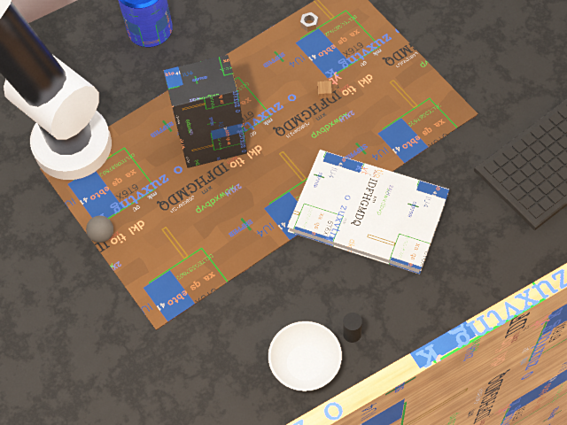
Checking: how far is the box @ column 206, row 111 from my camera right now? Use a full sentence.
From where the picture was taken, the box @ column 206, row 111 is about 159 centimeters away.
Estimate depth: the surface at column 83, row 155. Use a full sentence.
The surface at column 83, row 155 is at a depth of 169 centimeters.
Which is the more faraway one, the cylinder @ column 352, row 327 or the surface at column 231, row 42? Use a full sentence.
Between the cylinder @ column 352, row 327 and the surface at column 231, row 42, the more distant from the lens is the surface at column 231, row 42.
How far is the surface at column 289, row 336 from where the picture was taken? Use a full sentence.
The surface at column 289, row 336 has a depth from the camera of 157 centimeters.
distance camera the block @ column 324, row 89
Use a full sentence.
The camera sees the block @ column 324, row 89 at a depth of 175 centimeters.
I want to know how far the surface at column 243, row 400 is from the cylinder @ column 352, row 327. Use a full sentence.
Taking depth into account, the surface at column 243, row 400 and the cylinder @ column 352, row 327 are 18 centimeters apart.
